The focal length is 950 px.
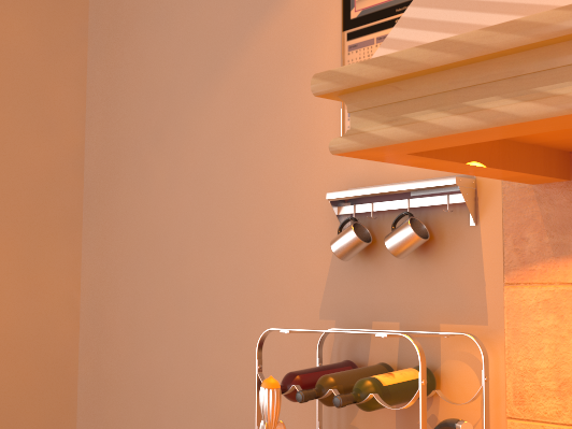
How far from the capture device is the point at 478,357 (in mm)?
2119

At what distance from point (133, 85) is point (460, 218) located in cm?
150

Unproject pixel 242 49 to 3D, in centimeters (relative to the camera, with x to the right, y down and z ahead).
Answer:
(-13, -49, 283)

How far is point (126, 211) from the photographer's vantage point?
3257 mm

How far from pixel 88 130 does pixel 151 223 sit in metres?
0.57

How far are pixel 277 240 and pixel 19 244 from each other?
1.13m

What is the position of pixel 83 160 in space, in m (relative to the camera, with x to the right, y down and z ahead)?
(-0.75, -0.20, 3.50)

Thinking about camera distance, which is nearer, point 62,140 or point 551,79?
point 551,79

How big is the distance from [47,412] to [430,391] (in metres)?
1.69

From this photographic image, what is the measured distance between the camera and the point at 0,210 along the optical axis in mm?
3267

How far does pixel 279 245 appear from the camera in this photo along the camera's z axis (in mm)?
2642

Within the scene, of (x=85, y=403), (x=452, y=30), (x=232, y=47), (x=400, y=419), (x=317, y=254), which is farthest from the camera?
(x=85, y=403)

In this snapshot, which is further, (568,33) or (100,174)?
(100,174)

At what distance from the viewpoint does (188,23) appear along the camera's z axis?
3052 millimetres

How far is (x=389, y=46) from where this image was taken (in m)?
1.51

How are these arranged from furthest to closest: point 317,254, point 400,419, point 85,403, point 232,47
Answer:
point 85,403, point 232,47, point 317,254, point 400,419

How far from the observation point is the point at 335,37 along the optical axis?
2530mm

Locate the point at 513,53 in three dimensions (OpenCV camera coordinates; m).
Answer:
(0.30, -0.21, 1.28)

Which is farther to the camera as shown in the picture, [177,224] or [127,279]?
[127,279]

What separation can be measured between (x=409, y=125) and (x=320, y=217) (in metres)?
1.13

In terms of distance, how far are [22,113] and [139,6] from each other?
22.3 inches

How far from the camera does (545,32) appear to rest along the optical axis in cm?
122

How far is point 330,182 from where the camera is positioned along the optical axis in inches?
98.7
